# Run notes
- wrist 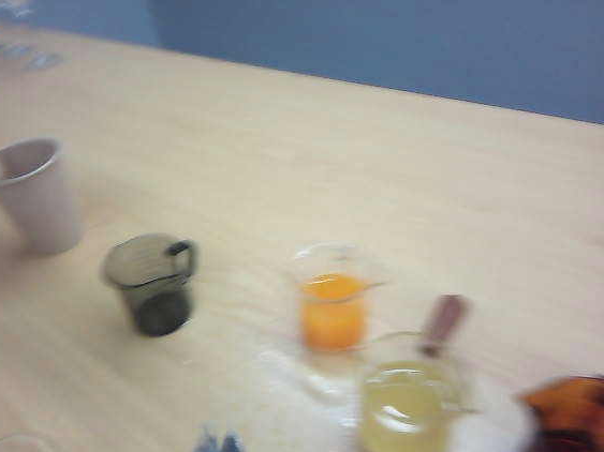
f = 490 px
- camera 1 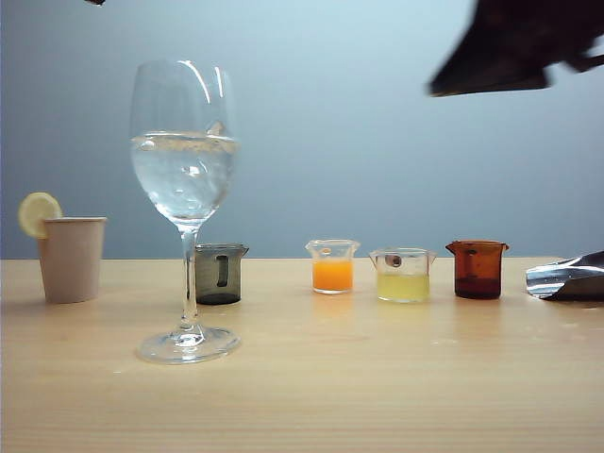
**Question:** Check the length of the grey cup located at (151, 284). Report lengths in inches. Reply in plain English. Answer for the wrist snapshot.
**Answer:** It comes to about 3.2 in.

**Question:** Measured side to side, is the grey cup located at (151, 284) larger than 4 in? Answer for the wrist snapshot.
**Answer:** No

